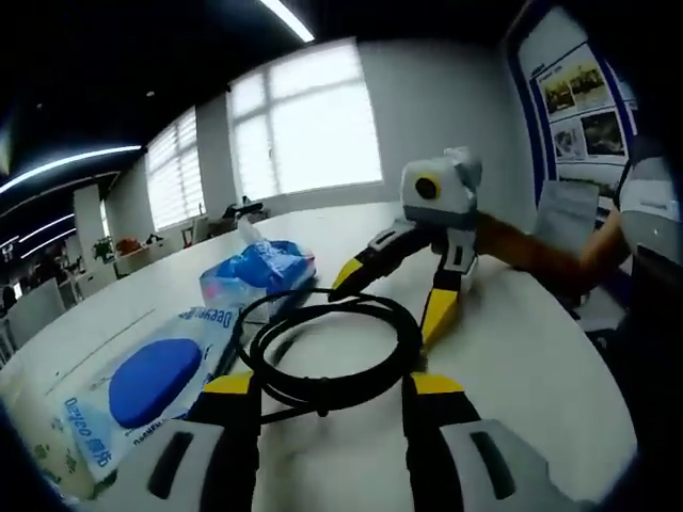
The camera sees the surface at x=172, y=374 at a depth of 13.2 centimeters.
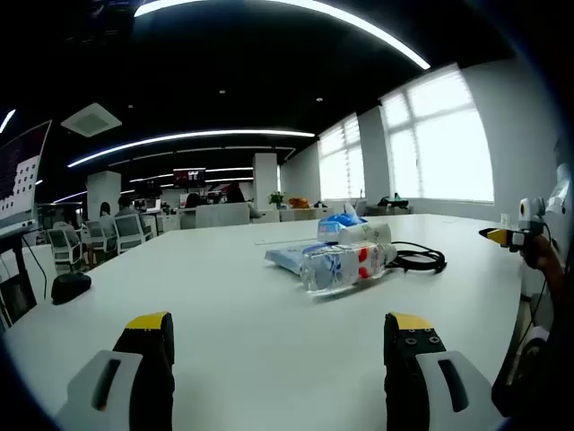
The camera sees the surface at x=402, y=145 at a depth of 236.9 centimeters.
